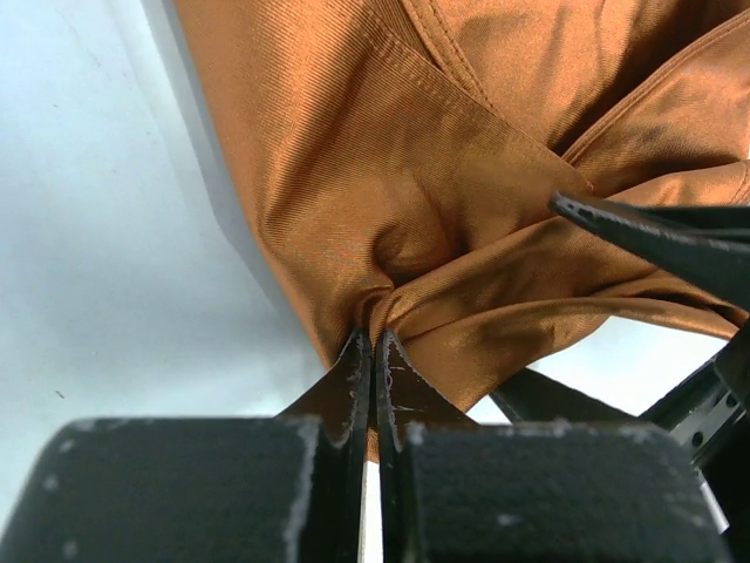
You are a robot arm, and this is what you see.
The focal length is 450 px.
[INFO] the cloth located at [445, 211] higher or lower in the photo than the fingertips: higher
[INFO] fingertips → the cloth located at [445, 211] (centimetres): 4.7
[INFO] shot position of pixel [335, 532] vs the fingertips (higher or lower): lower
